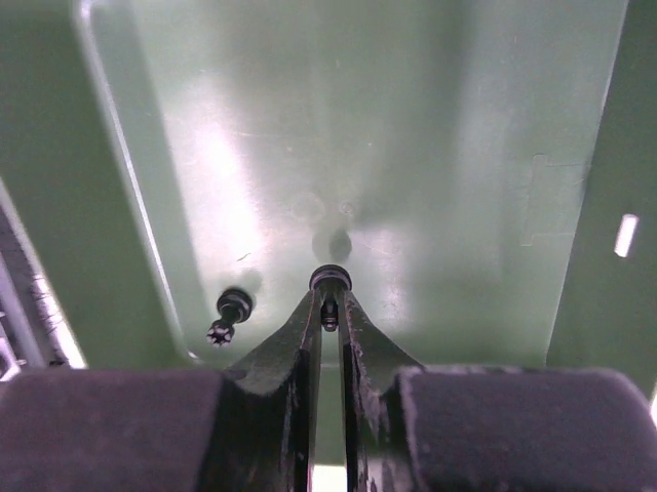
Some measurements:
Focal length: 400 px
(1) Please report the distance between the lens and the green tray at (431, 154). I need it in metres. Reply in plain English.
Solution: The green tray at (431, 154) sits about 0.158 meters away.
(2) Distance of point (371, 33) from the lens? I need it in metres. Reply in plain English.
Solution: 0.141 meters from the camera.
(3) What distance is point (145, 138) from the camera at? I need it in metres. Reply in plain English.
Solution: Its depth is about 0.166 meters.
(4) Out of point (453, 327) and point (93, 24), which is closer in? Reply in plain English.
Solution: Going with point (93, 24).
